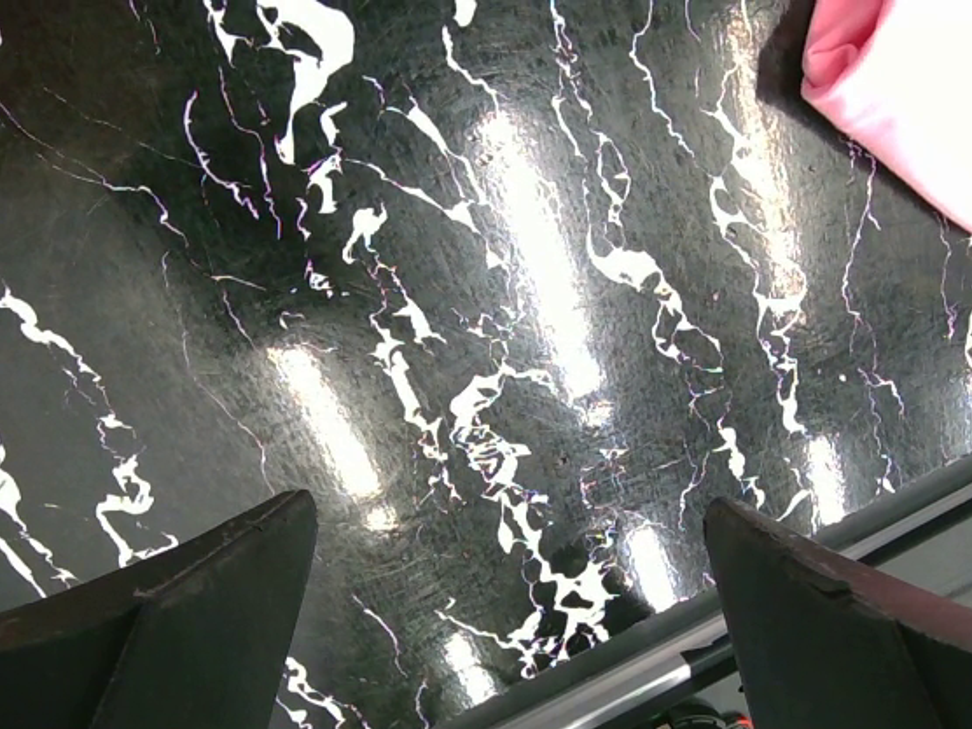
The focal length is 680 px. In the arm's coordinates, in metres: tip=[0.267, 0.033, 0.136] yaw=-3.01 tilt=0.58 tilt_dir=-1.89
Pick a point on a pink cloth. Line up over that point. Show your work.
Pink cloth: at (955, 88)
Going straight down, the gripper lands at: (423, 366)
Gap right in the image: about 0.207 m
Gap up in the image: about 0.106 m
Image right, in the arm's axes = (cos(yaw), sin(yaw)) = (cos(-3.01), sin(-3.01)) = (-0.991, -0.131)
Image up, in the arm's axes = (-sin(yaw), cos(yaw)) = (0.131, -0.991)
Move = gap right * image right + gap up * image up = 0.207 * (-0.991, -0.131) + 0.106 * (0.131, -0.991) = (-0.191, -0.132) m
Target = tip + move = (0.267, 0.033) + (-0.191, -0.132) = (0.076, -0.099) m
Distance to move = sqrt((-0.191)^2 + (-0.132)^2) = 0.232 m
Lined up already (within 0.02 m)? 0.232 >= 0.02, so no
